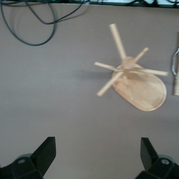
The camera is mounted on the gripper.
### What would it take, sideways and vertically, for the arm to point at the wooden peg stand at pixel <139, 86>?
right by 5.2 inches, up by 1.9 inches

### Forward gap along the gripper's pointing direction between gripper tips and the wooden peg stand at pixel <139, 86>?
15.2 inches

